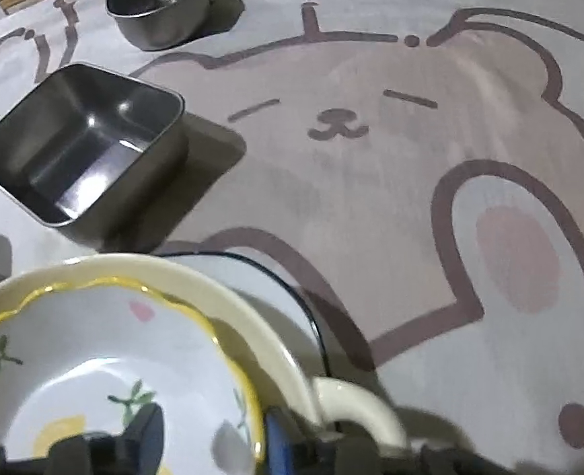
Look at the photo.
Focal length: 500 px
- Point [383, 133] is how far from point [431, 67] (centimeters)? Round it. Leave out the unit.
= 8
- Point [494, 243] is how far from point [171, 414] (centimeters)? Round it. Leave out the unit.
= 18
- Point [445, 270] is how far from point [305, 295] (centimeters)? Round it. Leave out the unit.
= 7
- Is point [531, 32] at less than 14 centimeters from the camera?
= No.
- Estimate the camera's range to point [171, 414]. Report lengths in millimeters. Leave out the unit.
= 187
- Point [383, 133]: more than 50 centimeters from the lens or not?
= No.
